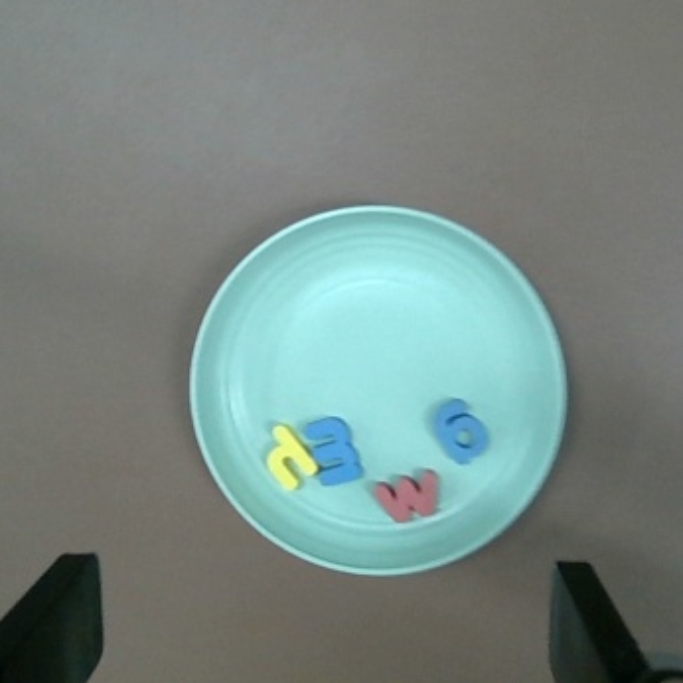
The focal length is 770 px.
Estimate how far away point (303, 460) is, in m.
0.430
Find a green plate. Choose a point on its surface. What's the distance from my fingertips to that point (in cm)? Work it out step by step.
Where the fingertips would meet: at (327, 598), depth: about 16.4 cm
Green plate: at (376, 314), depth: about 42.7 cm
Forward = object depth - fingertip depth = 42.7 - 16.4 = 26.3 cm
Right of the fingertips: about 1.1 cm
Down from the fingertips: about -5.9 cm
Straight-line distance = sqrt(forward^2 + right^2 + down^2) = sqrt(26.3^2 + 1.1^2 + (-5.9)^2) = 27.0 cm
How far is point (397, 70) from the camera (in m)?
0.416
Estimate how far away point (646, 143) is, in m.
0.411
